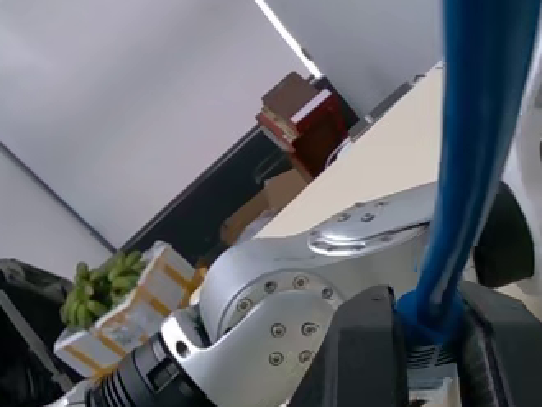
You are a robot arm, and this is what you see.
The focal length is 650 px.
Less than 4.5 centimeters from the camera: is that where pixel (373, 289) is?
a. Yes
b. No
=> b
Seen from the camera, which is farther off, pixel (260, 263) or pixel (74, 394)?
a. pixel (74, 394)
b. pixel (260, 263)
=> a
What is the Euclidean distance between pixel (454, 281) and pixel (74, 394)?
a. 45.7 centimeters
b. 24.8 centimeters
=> b
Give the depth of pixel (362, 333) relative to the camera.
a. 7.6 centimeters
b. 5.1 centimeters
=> a
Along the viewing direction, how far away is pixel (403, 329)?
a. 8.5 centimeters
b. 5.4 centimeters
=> a
